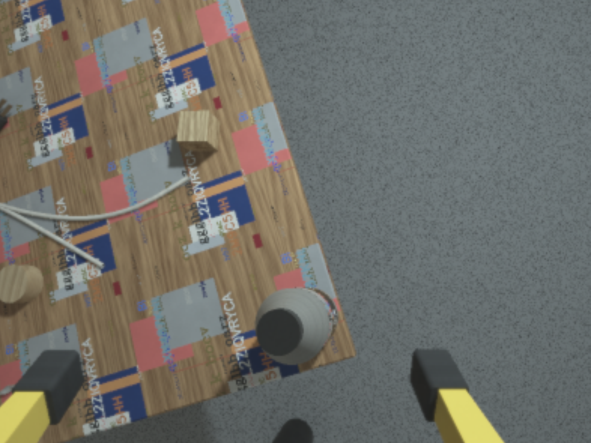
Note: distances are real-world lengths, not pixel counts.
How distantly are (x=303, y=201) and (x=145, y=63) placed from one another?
26.1 centimetres

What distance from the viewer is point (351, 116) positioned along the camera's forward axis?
1.240 meters

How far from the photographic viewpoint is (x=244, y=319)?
43.8cm

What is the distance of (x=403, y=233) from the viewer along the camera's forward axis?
116.6cm

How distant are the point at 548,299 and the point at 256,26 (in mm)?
1151

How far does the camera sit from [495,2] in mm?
1213

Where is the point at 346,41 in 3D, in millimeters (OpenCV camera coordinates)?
(156, -552, 1277)

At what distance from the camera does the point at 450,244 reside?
1141 millimetres

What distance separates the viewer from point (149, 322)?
45.5cm

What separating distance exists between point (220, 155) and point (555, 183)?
1003 mm

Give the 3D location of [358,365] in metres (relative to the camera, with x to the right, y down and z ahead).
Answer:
(0.167, 0.381, 1.138)

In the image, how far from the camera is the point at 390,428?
3.620 ft

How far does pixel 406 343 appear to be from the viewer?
1.125 m

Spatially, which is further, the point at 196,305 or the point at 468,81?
the point at 468,81

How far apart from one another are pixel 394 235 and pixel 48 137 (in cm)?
88.4

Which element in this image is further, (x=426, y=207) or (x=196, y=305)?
(x=426, y=207)
